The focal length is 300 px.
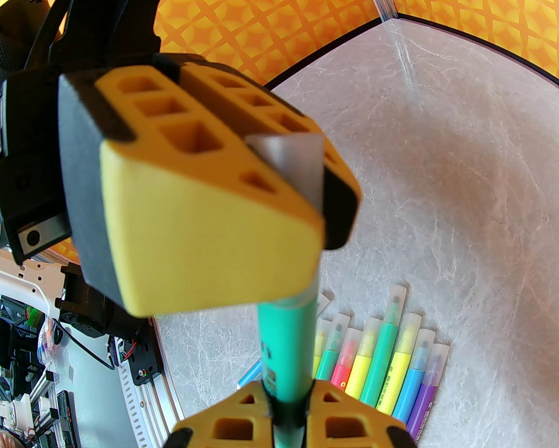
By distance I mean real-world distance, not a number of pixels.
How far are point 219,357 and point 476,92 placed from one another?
1.610 ft

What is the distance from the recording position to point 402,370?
0.211 meters

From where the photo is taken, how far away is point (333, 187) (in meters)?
0.063

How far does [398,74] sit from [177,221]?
480 millimetres

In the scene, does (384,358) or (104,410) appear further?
(104,410)

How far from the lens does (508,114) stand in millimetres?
272

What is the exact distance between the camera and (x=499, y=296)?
0.655 ft

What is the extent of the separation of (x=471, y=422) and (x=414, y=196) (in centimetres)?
23.5

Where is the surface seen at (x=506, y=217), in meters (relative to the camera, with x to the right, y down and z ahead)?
(0.227, -0.010, 0.226)

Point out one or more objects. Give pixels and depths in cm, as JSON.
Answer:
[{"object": "cap", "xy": [292, 166], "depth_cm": 5.3}, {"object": "green marker", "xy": [285, 341], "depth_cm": 6.1}]

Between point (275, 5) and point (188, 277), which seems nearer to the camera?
point (188, 277)

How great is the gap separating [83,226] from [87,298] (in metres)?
0.339

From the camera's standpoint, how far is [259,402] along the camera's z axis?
7.2cm

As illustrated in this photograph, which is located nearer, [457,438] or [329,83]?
[457,438]

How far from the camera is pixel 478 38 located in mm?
359

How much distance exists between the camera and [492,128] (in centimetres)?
27.7

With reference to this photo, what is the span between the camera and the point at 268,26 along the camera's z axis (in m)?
0.501

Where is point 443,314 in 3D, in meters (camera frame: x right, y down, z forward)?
(0.145, 0.078, 0.221)
